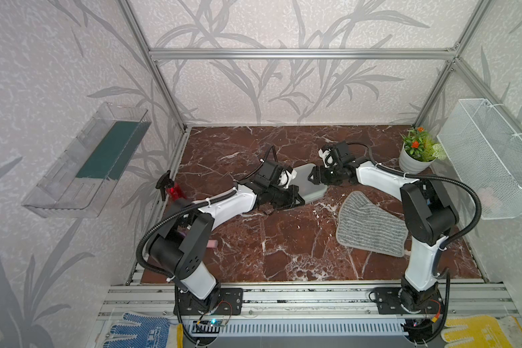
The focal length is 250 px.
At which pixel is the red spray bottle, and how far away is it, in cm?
(166, 185), 85.7 cm
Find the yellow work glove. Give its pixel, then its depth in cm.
(482, 331), 69.8 cm
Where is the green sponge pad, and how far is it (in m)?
(112, 156), 0.641 m
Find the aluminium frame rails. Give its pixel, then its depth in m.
(136, 306), 0.750 m
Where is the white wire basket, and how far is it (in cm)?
(507, 178), 62.4 cm
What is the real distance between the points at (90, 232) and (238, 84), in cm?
73.2
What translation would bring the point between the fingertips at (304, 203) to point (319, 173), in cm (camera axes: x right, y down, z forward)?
5.1, -10.3, 0.3
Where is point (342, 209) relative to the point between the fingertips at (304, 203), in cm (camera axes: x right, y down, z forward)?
15.1, 4.1, 8.1
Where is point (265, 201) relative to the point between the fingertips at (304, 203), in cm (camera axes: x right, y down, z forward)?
-12.2, -4.2, -16.1
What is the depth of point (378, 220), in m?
0.894
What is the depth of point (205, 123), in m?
1.265
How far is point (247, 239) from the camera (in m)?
0.874
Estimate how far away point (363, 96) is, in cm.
114.9
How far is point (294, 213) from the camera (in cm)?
94.0
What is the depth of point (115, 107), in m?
0.782
